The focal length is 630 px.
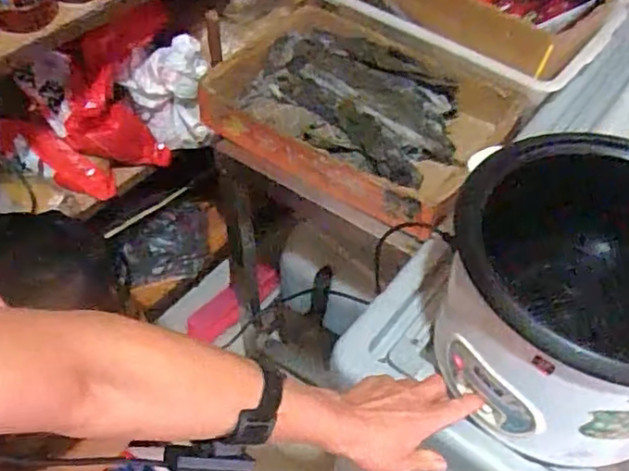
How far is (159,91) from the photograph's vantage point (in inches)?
48.37

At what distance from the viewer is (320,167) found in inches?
37.07

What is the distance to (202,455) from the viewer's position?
19.61 inches

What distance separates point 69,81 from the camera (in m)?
1.18

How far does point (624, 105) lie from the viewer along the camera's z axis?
1.08 m

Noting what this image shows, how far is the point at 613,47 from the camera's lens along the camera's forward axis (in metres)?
1.08

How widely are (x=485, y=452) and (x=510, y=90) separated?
1.947ft

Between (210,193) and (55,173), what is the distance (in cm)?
40.7

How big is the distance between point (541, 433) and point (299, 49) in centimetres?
78.6

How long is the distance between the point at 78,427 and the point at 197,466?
0.369 feet

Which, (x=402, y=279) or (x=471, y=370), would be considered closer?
(x=471, y=370)

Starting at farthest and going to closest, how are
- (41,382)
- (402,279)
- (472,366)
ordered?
1. (402,279)
2. (472,366)
3. (41,382)

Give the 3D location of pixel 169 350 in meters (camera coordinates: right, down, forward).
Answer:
(-0.100, 0.080, 0.437)

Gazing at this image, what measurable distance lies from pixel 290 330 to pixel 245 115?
538 mm

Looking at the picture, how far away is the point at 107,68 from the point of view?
1214 mm

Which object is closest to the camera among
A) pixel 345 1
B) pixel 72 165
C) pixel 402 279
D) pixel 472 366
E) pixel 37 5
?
pixel 472 366

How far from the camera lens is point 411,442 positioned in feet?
1.86

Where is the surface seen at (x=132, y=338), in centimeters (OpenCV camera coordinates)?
(-12.1, 6.9, 42.2)

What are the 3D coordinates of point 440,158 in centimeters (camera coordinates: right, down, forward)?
(20.3, -12.2, 99.9)

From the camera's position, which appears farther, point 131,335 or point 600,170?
point 600,170

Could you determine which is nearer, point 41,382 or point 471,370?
point 41,382

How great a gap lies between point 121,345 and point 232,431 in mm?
120

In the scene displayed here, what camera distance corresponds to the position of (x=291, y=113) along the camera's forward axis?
3.197ft
